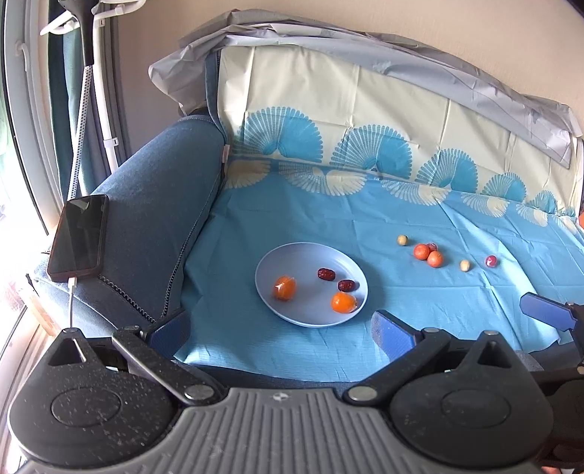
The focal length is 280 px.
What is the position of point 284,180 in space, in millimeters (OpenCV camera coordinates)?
(-22, -164, 795)

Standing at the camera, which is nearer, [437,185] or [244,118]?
[244,118]

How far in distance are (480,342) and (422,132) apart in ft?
2.81

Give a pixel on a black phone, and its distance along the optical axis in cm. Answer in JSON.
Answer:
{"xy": [79, 237], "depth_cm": 28.1}

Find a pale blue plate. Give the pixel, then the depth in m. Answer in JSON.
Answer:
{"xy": [280, 257], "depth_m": 0.518}

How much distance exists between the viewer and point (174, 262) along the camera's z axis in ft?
1.41

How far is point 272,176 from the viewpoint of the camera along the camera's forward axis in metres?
0.81

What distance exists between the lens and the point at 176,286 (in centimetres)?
41.9

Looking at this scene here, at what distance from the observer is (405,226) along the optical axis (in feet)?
2.21

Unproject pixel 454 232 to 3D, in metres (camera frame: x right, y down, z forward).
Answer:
(0.446, -0.014, 0.673)

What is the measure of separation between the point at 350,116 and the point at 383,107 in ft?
0.36

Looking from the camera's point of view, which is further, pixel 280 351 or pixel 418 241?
pixel 418 241

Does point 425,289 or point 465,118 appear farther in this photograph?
point 465,118

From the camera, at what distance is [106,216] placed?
1.079 feet

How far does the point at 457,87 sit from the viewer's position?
2.234 ft

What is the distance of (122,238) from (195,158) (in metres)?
0.32

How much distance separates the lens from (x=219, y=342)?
0.36 metres

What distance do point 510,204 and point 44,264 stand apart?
130.8cm

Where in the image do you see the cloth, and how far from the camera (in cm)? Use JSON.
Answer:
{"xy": [328, 219], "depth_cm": 66.5}

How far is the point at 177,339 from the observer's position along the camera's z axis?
0.11 m
